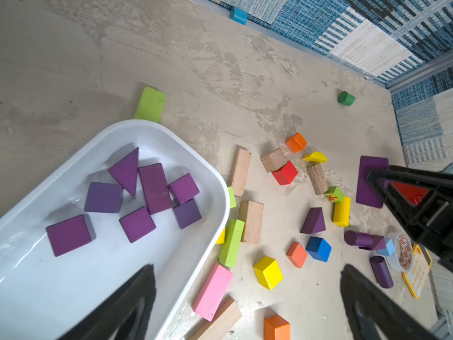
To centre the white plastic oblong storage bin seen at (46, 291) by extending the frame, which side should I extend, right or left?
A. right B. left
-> B
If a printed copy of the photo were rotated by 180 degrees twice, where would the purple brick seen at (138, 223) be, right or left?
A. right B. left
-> B
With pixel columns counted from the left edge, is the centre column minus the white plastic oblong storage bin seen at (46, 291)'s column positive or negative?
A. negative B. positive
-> B
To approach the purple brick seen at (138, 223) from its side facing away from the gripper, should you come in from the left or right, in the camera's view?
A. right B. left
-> B
